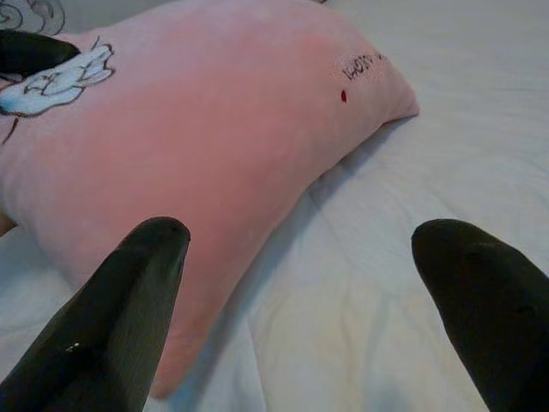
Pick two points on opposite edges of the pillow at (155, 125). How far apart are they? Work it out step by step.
Real span ~ 20.2 cm
Opposite edges: (76, 56), (273, 228)
Apparent span = sqrt((273 - 76)**2 + (228 - 56)**2) = 262 px
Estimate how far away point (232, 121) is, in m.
0.24
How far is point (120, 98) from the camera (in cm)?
24.4
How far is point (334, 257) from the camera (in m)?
0.27
